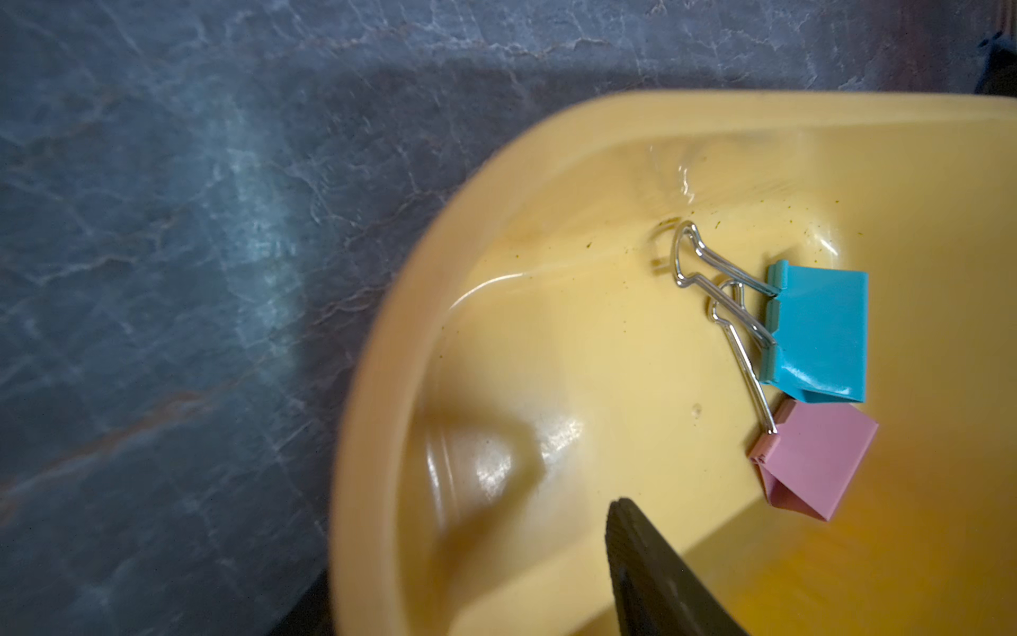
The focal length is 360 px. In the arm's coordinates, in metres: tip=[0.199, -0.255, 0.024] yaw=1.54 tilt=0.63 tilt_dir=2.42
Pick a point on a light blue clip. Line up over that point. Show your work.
Light blue clip: at (813, 334)
Going straight down, the gripper lands at: (488, 496)
Gap right in the picture ~ 0.143 m
Gap up in the picture ~ 0.041 m
Picture right, in the arm's axes = (cos(yaw), sin(yaw)) = (cos(1.54), sin(1.54)) = (0.031, 1.000)
Picture up, in the arm's axes = (-sin(yaw), cos(yaw)) = (-1.000, 0.031)
Move = gap right * picture right + gap up * picture up = 0.143 * (0.031, 1.000) + 0.041 * (-1.000, 0.031) = (-0.037, 0.144) m
Target = tip + move = (0.199, -0.255) + (-0.037, 0.144) = (0.162, -0.111) m
Length of the move = sqrt((-0.037)**2 + 0.144**2) = 0.149 m
Already lined up (within 0.02 m)? 0.149 >= 0.02, so no
